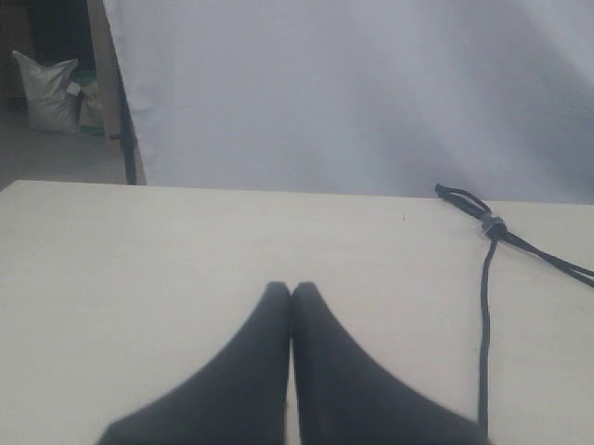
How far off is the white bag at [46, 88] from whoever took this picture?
About 213.7 cm

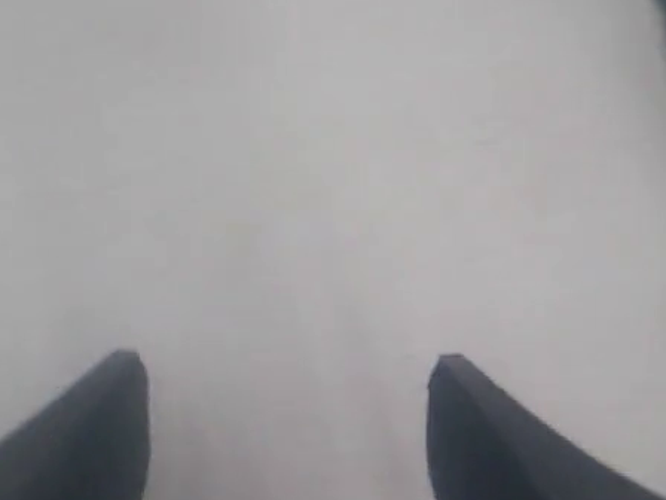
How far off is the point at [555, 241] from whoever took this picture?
About 25.9 cm

